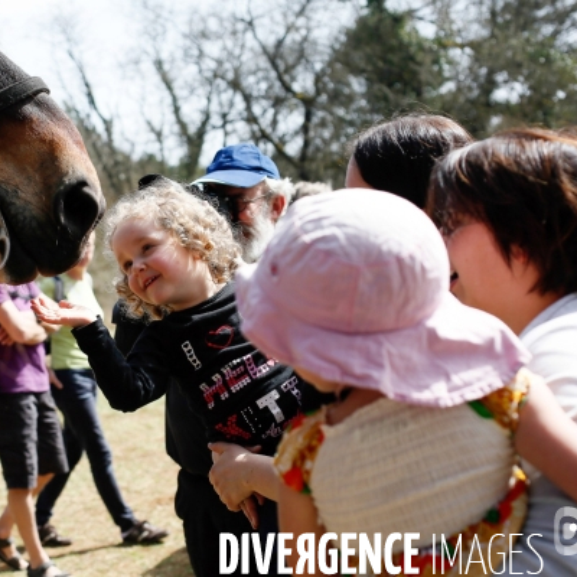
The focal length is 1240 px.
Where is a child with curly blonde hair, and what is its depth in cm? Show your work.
Pixel: (183, 323)
Edges: (117, 205), (264, 453)
Span in pixels = sqrt((264 - 117)^2 + (453 - 205)^2) = 288 px
Real span ≈ 49.2 cm
Distance = focal length * real span / span in pixels = 1240 * 49.2 / 288 = 211.8 cm
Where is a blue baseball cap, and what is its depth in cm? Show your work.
Pixel: (240, 168)
Edges: (192, 183), (274, 163)
Span in pixels = sqrt((274 - 192)^2 + (183 - 163)^2) = 84 px
Real span ≈ 19.1 cm
Distance = focal length * real span / span in pixels = 1240 * 19.1 / 84 = 282.0 cm
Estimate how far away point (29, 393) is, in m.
3.616
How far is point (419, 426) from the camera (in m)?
1.519
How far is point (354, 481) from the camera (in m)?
1.518
